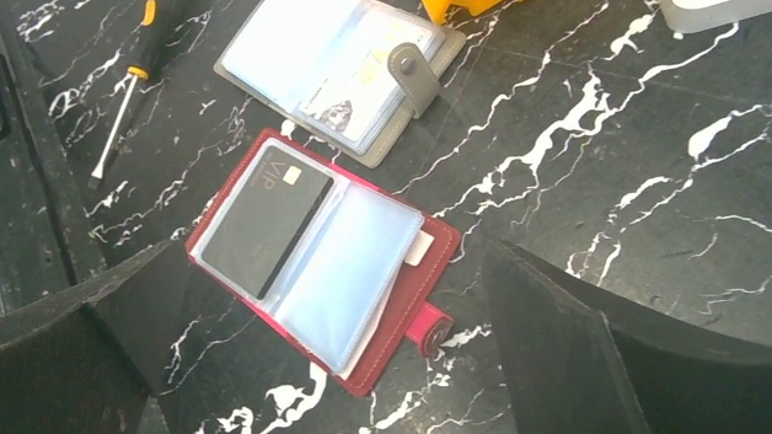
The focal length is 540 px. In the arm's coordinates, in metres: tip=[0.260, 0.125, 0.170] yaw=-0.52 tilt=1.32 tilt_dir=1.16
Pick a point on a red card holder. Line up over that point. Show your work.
Red card holder: pixel (413, 319)
Where the gripper would land: (434, 327)
Gap right in the picture ≈ -0.011 m
Gap up in the picture ≈ 0.005 m
Picture right, in the arm's axes = (cos(yaw), sin(yaw)) = (cos(-0.52), sin(-0.52)) = (0.868, -0.497)
Picture up, in the arm's axes = (-sin(yaw), cos(yaw)) = (0.497, 0.868)
Move = gap right * picture right + gap up * picture up = -0.011 * (0.868, -0.497) + 0.005 * (0.497, 0.868) = (-0.007, 0.010) m
New position = tip + move = (0.260, 0.125) + (-0.007, 0.010) = (0.253, 0.135) m
Distance to move = sqrt((-0.007)^2 + 0.010^2) = 0.012 m
Lined up to begin with (within 0.02 m)? 0.012 < 0.02, so yes
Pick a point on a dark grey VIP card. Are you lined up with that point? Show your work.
Dark grey VIP card: pixel (268, 217)
Where the gripper would land: (434, 327)
Gap right in the picture ≈ -0.096 m
Gap up in the picture ≈ 0.072 m
Picture right, in the arm's axes = (cos(yaw), sin(yaw)) = (cos(-0.52), sin(-0.52)) = (0.868, -0.497)
Picture up, in the arm's axes = (-sin(yaw), cos(yaw)) = (0.497, 0.868)
Move = gap right * picture right + gap up * picture up = -0.096 * (0.868, -0.497) + 0.072 * (0.497, 0.868) = (-0.048, 0.110) m
New position = tip + move = (0.260, 0.125) + (-0.048, 0.110) = (0.212, 0.235) m
Distance to move = sqrt((-0.048)^2 + 0.110^2) = 0.120 m
Lined up (within 0.02 m)? 0.120 >= 0.02, so no
